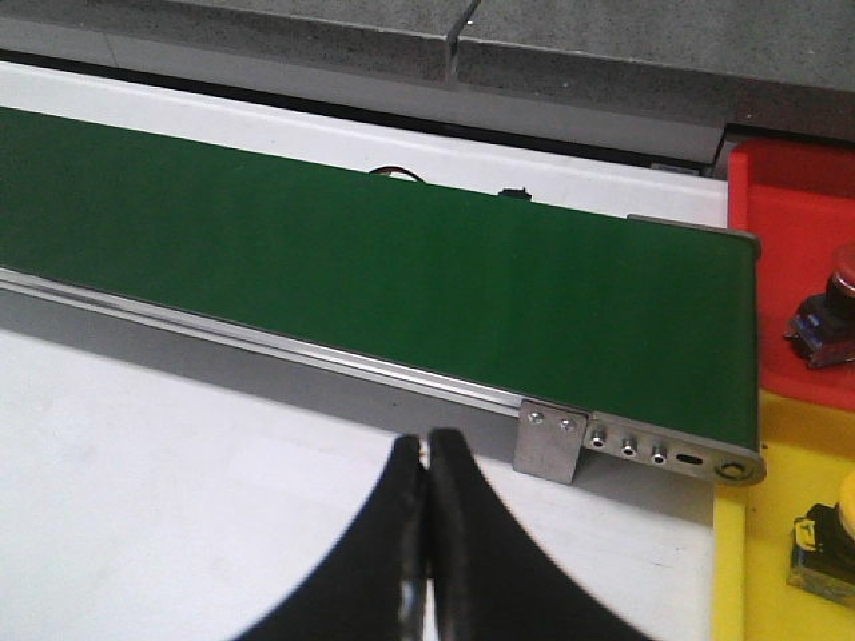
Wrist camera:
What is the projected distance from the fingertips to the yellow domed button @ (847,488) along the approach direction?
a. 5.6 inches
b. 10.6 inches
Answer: a
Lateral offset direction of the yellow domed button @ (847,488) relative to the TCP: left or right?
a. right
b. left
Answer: a
